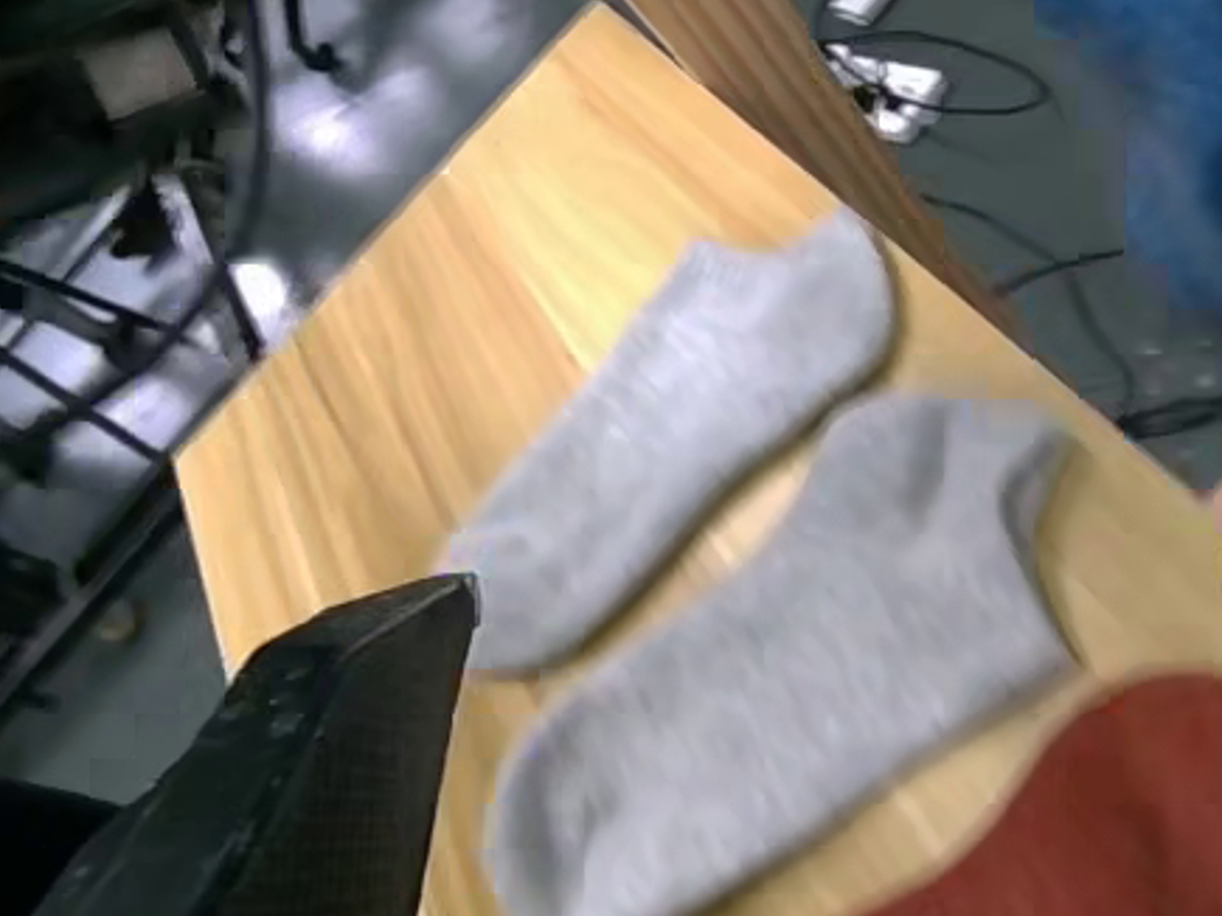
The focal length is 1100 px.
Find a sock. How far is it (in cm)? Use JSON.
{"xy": [886, 622], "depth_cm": 28.9}
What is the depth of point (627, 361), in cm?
38.6
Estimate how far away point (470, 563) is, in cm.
37.8
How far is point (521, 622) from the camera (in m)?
0.354
